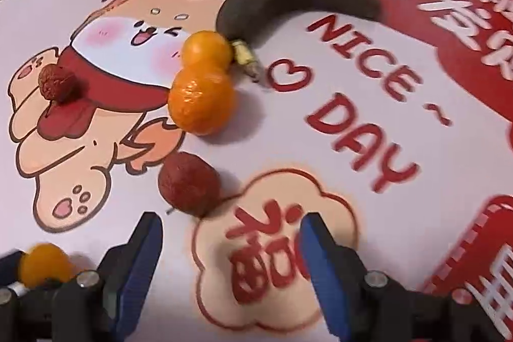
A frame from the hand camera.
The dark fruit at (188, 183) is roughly 0.032 metres across.
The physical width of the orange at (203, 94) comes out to 0.037 metres.
